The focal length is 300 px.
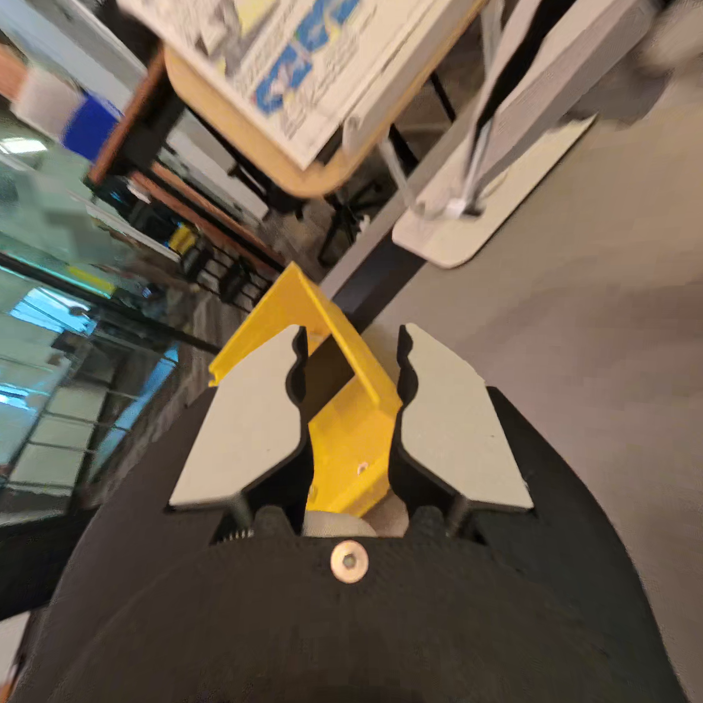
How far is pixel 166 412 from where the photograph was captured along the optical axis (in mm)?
3119

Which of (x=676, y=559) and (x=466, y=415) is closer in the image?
(x=466, y=415)

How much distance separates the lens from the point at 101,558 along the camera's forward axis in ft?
0.173

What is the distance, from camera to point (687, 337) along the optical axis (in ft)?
0.634

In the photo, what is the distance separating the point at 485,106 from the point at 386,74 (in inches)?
6.52

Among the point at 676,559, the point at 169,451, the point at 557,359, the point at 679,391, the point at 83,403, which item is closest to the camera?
the point at 169,451

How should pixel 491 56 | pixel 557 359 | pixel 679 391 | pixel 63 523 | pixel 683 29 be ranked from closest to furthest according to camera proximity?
pixel 683 29 < pixel 679 391 < pixel 557 359 < pixel 491 56 < pixel 63 523

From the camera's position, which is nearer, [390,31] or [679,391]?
[679,391]

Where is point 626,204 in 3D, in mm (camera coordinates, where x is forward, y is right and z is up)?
(252, 230, 123)

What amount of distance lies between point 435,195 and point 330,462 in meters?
0.383

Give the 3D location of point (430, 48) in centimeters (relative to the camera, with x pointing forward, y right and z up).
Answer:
(24.8, 6.4, 24.7)

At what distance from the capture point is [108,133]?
111.9 centimetres

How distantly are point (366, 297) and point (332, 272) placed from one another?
0.420ft

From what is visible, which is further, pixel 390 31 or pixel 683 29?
pixel 390 31

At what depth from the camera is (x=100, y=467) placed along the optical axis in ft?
12.985

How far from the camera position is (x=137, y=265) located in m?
3.967

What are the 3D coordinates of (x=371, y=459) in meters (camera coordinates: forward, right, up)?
(0.312, 0.021, -0.114)

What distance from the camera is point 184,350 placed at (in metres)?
3.636

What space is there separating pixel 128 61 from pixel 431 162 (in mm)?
4140

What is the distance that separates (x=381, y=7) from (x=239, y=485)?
37.5cm

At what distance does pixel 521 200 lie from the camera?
1.056 ft

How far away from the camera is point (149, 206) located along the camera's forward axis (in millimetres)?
4011

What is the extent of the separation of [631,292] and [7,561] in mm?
1141
